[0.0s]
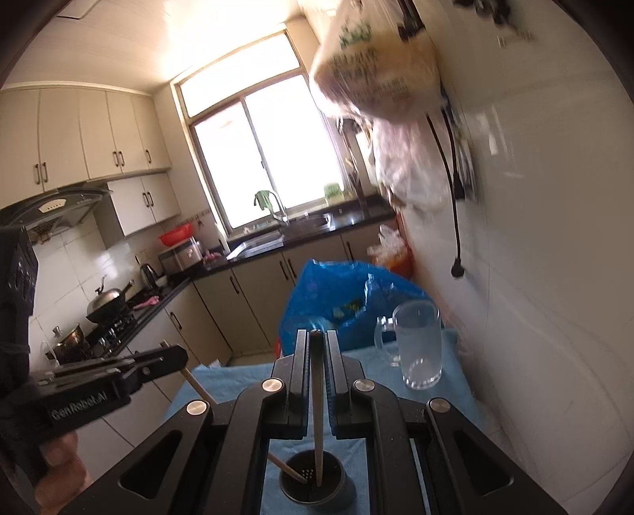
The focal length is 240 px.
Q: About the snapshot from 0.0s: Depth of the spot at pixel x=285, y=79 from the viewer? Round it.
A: 1.5 metres.
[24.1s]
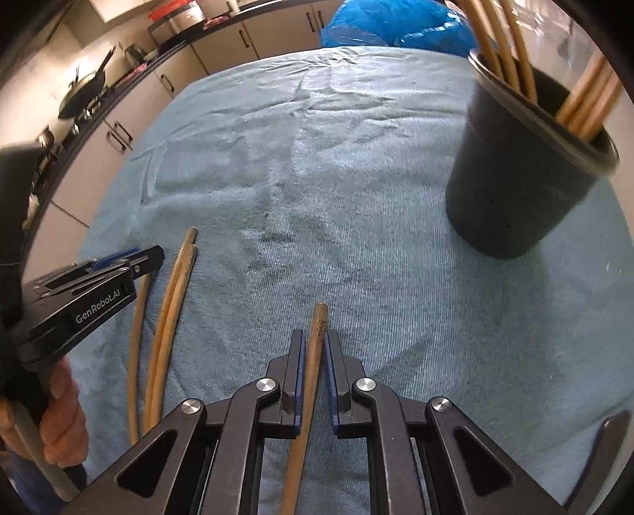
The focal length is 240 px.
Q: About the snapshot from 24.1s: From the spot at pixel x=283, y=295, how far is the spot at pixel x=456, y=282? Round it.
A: 0.1 metres.
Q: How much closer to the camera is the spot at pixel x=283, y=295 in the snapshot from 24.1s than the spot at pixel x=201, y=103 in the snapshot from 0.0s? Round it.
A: 1.5 metres.
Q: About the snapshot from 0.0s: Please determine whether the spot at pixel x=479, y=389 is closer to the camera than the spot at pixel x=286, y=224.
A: Yep.
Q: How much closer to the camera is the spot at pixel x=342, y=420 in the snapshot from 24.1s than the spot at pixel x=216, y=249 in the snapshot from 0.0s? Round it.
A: 2.0 metres.
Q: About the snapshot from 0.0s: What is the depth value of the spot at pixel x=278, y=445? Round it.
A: 0.4 metres.
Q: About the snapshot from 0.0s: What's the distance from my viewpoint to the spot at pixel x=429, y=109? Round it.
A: 0.3 metres.
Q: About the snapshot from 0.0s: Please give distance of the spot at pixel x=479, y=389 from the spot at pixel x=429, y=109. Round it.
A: 0.7 metres.
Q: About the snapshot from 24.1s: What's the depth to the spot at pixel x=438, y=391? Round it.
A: 0.1 metres.
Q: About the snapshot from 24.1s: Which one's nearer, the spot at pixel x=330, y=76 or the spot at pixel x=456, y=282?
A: The spot at pixel x=456, y=282.
